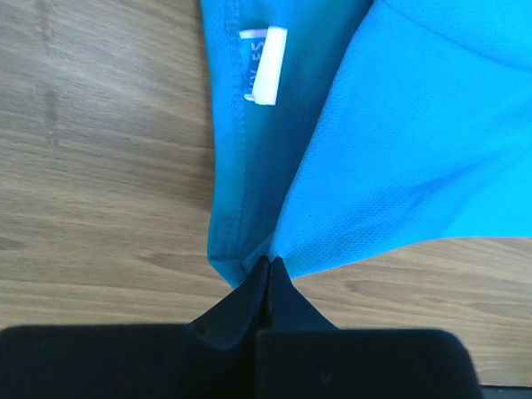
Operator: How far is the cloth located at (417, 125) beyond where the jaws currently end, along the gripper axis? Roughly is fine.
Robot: 5 cm
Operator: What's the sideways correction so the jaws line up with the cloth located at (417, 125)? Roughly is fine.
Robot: 7 cm to the right
